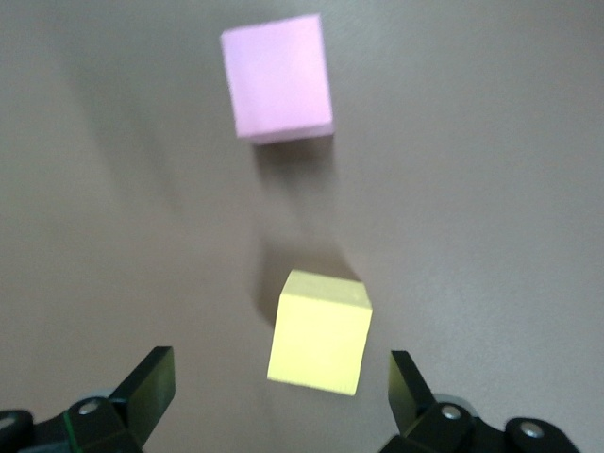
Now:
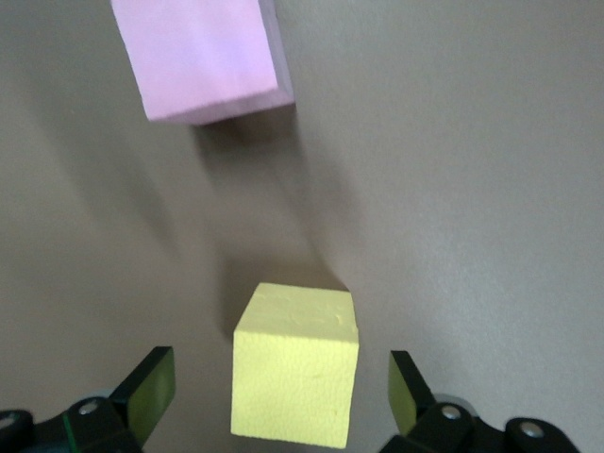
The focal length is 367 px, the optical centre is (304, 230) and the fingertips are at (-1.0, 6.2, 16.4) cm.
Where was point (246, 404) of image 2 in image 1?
[282, 353]
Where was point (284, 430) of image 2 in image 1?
[309, 376]
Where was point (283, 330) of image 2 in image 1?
[316, 297]
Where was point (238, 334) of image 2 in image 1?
[283, 295]
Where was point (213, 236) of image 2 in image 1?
[259, 231]
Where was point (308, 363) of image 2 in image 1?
[333, 323]
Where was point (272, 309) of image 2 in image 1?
[304, 286]
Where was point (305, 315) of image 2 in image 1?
[330, 292]
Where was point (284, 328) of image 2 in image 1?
[316, 296]
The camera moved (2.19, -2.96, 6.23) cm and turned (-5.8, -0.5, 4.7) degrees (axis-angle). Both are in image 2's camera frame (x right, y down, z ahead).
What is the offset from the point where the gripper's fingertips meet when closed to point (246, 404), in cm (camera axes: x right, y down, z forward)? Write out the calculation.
Match in image 1: (282, 353)
Lens distortion: small
Without the rotation = (282, 353) rotated by (5.8, 0.5, -4.7) degrees = (294, 314)
Parallax in y = 314 − 404 = -90 px
Pixels from centre = 314 − 230 = 84 px
Depth = (focal length × move down − pixels from centre × move ahead) ÷ parallax = (367 × (-2.96) − 84 × 6.23) ÷ (-90) = (-1086.32 − 523.32) ÷ (-90) = -1609.64 ÷ (-90) = 17.9 cm
Right of the camera = (x − centre x) × depth ÷ focal length = (246 − 304) × 17.9 ÷ 367 = -2.8 cm
Down from the camera = (y − centre y) × depth ÷ focal length = (404 − 230) × 17.9 ÷ 367 = 8.5 cm
From the fingertips = (right, down, depth) − fingertips = (-2.8, 8.5, 17.9) − (-1.0, 6.2, 16.4) = (-1.8, 2.3, 1.5) cm
Between the fingers? no
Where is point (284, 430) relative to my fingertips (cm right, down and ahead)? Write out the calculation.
Match in image 1: (309, 376)
Lens distortion: small
Without the rotation = (309, 376) rotated by (5.8, 0.5, -4.7) degrees = (322, 334)
Parallax in y = 334 − 430 = -96 px
Pixels from centre = 334 − 230 = 104 px
Depth = (focal length × move down − pixels from centre × move ahead) ÷ parallax = (367 × (-2.96) − 104 × 6.23) ÷ (-96) = (-1086.32 − 647.92) ÷ (-96) = -1734.24 ÷ (-96) = 18.1 cm
Right of the camera = (x − centre x) × depth ÷ focal length = (284 − 304) × 18.1 ÷ 367 = -1.0 cm
Down from the camera = (y − centre y) × depth ÷ focal length = (430 − 230) × 18.1 ÷ 367 = 9.9 cm
From the fingertips = (right, down, depth) − fingertips = (-1.0, 9.9, 18.1) − (-1.0, 6.2, 16.4) = (0.0, 3.7, 1.7) cm
Between the fingers? no
